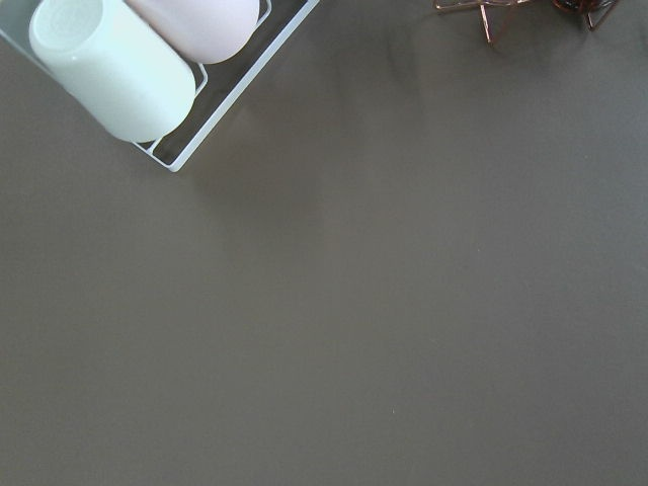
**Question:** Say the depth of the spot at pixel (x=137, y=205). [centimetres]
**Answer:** About 40.7 centimetres from the camera.

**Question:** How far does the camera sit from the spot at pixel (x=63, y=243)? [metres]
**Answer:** Roughly 0.408 metres from the viewpoint.

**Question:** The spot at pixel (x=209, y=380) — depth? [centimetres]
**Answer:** It's roughly 38.3 centimetres from the lens.

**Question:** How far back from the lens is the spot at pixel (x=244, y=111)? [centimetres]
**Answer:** Estimated at 41.2 centimetres.

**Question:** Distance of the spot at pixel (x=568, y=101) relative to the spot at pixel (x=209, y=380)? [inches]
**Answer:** About 14.7 inches.

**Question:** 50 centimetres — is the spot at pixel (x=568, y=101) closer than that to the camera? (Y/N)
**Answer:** Y

